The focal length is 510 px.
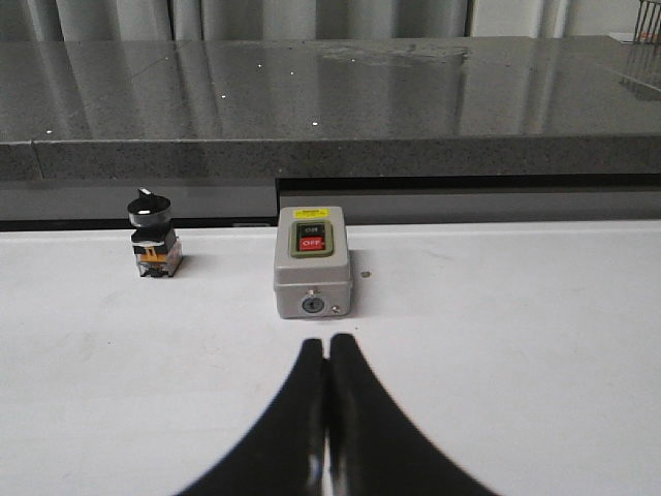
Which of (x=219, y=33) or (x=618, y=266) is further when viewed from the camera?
(x=219, y=33)

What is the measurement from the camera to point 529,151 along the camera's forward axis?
47.5cm

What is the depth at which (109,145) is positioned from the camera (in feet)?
1.552

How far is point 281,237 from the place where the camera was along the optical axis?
16.03 inches

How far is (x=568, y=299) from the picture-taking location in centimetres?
41.1

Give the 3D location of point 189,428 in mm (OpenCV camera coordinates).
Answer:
(-83, 115, 307)

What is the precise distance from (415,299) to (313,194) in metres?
0.162

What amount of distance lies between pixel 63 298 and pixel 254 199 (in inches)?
7.69

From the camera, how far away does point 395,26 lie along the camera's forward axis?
103.1 centimetres

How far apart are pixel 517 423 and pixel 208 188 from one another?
1.151 feet

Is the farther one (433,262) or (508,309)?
(433,262)

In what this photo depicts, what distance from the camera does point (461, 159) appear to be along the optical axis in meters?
0.480

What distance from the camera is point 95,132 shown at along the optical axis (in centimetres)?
49.3

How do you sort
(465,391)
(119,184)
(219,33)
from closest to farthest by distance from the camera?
(465,391) → (119,184) → (219,33)

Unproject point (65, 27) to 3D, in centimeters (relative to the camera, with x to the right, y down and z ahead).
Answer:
(-50.7, -40.4, 99.5)

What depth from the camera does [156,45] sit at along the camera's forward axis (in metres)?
0.911

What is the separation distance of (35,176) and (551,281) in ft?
1.568

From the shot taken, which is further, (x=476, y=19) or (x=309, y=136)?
(x=476, y=19)

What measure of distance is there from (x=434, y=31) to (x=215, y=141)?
0.733m

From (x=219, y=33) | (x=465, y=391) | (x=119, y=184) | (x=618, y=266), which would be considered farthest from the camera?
(x=219, y=33)

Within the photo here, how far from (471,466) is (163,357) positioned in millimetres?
214

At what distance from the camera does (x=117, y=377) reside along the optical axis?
34.3 cm

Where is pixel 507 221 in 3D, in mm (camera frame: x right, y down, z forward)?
(188, -15, 532)
